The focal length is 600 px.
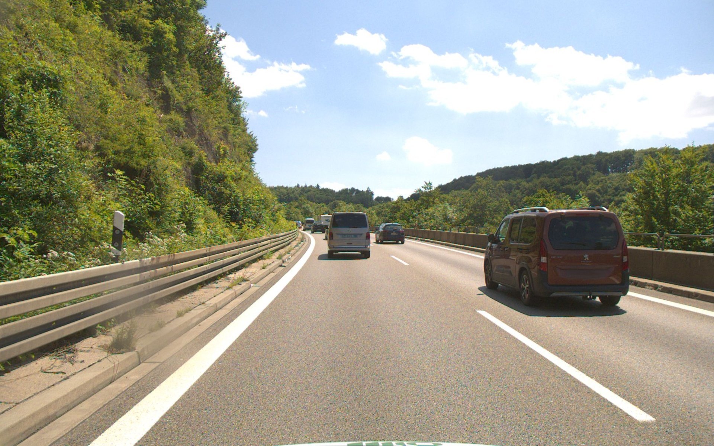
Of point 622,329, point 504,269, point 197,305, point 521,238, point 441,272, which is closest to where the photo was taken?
point 622,329

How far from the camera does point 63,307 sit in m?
7.21

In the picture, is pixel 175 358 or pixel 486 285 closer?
pixel 175 358

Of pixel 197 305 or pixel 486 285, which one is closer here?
pixel 197 305

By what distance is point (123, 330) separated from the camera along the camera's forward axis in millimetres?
6570

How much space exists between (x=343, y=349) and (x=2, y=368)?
143 inches

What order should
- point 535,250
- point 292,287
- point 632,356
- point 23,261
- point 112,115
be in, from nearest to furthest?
1. point 632,356
2. point 23,261
3. point 535,250
4. point 292,287
5. point 112,115

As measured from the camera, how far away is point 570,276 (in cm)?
1027

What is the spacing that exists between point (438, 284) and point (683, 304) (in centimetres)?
553

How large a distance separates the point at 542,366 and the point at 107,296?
521 centimetres

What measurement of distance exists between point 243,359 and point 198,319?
8.35 ft

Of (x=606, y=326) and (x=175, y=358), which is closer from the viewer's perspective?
(x=175, y=358)

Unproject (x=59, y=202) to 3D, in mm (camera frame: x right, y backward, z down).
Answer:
(-5770, -11428, -305)

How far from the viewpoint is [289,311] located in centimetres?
1040

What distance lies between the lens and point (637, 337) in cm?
829

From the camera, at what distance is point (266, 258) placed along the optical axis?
22543 millimetres

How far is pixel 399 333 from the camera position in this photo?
27.9ft

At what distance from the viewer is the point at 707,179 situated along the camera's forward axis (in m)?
26.4

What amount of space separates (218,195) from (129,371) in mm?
28540

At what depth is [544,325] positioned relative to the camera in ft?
30.0

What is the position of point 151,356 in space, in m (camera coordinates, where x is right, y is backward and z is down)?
(-2.42, -6.86, 1.50)

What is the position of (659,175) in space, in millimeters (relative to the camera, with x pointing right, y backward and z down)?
(13047, -26429, -1835)

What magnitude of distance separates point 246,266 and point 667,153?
67.0 ft
